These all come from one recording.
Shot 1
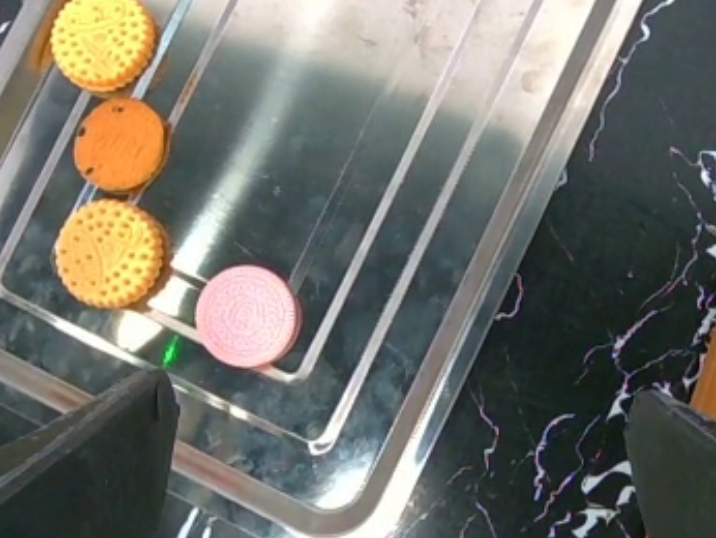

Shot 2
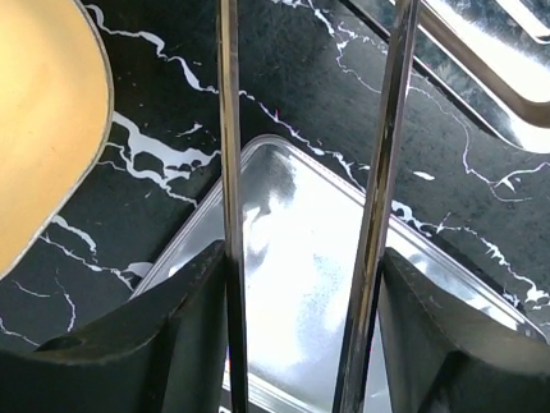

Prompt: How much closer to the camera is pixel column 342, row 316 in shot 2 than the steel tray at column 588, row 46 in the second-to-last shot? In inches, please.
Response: 4.5 inches

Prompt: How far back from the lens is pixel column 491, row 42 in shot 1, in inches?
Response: roughly 14.6 inches

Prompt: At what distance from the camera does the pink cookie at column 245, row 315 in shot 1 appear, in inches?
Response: roughly 14.1 inches

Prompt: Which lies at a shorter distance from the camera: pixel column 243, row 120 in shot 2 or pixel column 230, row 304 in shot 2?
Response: pixel column 230, row 304 in shot 2

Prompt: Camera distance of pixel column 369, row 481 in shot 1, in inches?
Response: roughly 13.8 inches

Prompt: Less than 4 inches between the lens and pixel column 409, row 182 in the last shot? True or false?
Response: false

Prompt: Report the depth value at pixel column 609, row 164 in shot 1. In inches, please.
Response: roughly 14.1 inches

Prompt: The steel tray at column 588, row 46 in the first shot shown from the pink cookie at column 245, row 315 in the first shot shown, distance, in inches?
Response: roughly 7.7 inches

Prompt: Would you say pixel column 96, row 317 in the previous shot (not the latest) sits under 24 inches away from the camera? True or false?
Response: true

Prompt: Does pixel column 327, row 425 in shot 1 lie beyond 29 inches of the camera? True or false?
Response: false

